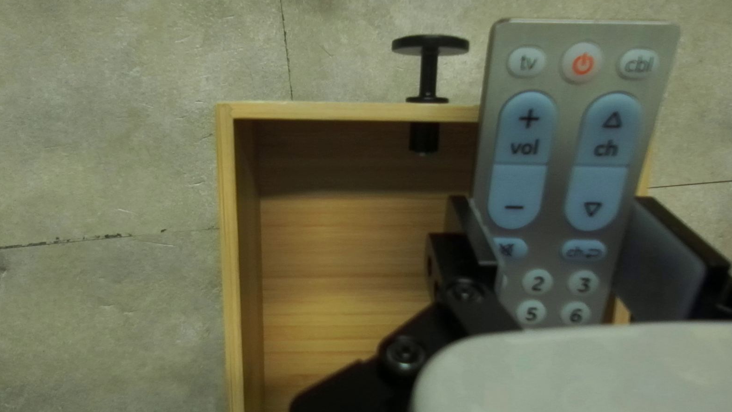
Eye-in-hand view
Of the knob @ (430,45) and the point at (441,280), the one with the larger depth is the knob @ (430,45).
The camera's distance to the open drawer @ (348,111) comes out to 17 cm.
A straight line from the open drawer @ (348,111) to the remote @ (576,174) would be 7 cm long.
